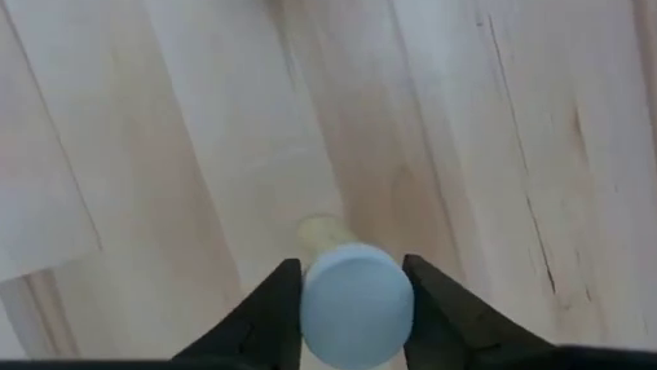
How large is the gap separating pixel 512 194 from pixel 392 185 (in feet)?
0.14

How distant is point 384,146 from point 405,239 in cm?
3.5

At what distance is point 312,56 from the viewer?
14.5 centimetres

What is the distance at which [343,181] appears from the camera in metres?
0.15

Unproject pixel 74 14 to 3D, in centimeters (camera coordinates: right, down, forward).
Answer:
(-8.5, -5.7, 13.8)

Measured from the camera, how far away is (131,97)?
0.14 metres

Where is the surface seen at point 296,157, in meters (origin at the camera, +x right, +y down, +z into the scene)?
(-0.011, -0.010, 0.149)

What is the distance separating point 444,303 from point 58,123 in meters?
0.14

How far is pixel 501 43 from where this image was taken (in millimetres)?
149

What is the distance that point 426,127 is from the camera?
0.494 ft

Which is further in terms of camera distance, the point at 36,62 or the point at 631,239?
the point at 631,239

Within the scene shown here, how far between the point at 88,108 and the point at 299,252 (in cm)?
8.9

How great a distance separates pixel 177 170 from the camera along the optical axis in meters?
0.15

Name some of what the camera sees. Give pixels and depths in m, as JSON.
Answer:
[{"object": "pale blue cap", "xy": [357, 308], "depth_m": 0.085}]

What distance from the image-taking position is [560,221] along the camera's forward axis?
15.8 centimetres

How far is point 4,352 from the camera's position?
0.487ft
